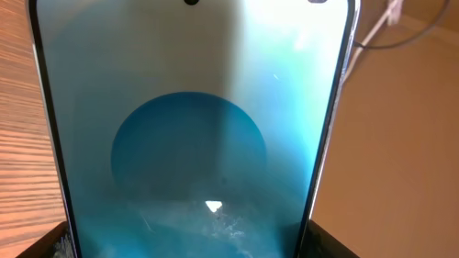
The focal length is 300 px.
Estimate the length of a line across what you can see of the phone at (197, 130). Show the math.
True size ~ 7.3 cm
Opposite edges: (50, 130), (329, 130)
Apparent size = 329 - 50 = 279 px
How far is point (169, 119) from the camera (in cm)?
7.6
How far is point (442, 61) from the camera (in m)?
0.756
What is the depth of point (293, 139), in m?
0.079
